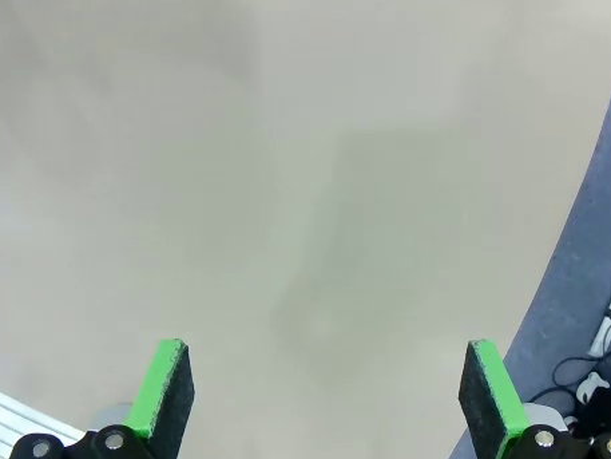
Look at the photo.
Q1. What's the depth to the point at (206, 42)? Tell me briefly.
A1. Roughly 30.0 cm from the viewpoint.

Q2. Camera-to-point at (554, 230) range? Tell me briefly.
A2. Approximately 33.5 cm.

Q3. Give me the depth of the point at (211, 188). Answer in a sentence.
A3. The depth is 31.9 cm.

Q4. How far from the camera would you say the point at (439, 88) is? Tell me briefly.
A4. 31.3 cm.

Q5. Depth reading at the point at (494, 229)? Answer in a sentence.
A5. It's about 33.3 cm away.

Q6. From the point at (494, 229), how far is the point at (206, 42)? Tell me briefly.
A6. Somewhere around 23.8 cm.

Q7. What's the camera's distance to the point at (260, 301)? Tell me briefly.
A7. Somewhere near 33.5 cm.

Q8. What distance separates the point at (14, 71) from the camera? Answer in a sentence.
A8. I'd estimate 29.5 cm.

